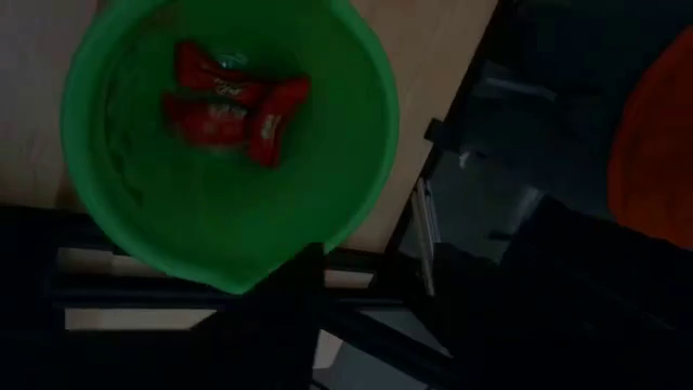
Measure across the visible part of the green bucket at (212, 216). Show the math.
Real size: about 16.4 cm
Edges: (63, 146), (395, 146)
Apparent size = 395 - 63 = 332 px
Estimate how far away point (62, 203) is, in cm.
26.1
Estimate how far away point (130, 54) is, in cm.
18.2
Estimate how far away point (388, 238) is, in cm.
44.8
